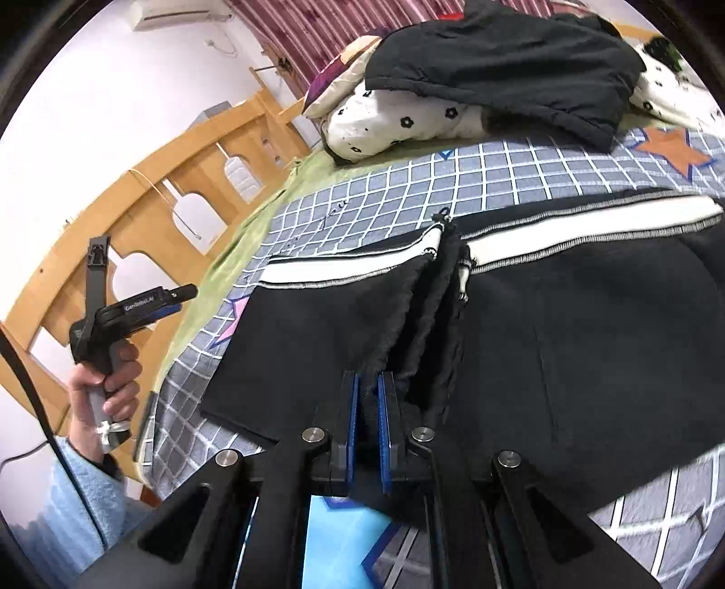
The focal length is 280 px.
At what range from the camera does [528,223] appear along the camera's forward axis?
230mm

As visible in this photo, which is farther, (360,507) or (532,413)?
(360,507)

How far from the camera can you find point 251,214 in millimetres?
805

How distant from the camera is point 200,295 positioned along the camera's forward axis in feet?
1.952

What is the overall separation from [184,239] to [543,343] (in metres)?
0.777

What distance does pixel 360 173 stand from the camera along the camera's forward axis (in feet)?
2.027

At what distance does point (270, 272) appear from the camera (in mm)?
392

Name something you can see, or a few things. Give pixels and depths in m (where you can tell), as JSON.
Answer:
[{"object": "raised pleat", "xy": [426, 317]}, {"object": "pants", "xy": [589, 326], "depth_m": 0.151}]

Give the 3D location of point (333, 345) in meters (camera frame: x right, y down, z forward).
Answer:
(-0.030, 0.032, 0.242)

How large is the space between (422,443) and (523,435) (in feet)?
0.329

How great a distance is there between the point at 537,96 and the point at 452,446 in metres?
0.475

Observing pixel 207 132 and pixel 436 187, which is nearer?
pixel 436 187

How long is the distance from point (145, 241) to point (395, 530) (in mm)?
734

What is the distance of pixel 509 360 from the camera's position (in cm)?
17.2

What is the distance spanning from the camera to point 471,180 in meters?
0.361

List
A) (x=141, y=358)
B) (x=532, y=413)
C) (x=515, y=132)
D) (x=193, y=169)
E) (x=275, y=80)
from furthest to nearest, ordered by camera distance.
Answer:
(x=275, y=80)
(x=193, y=169)
(x=141, y=358)
(x=515, y=132)
(x=532, y=413)

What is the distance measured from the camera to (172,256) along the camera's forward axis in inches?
22.62

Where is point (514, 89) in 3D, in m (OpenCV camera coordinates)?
(0.230, -0.343, 0.289)
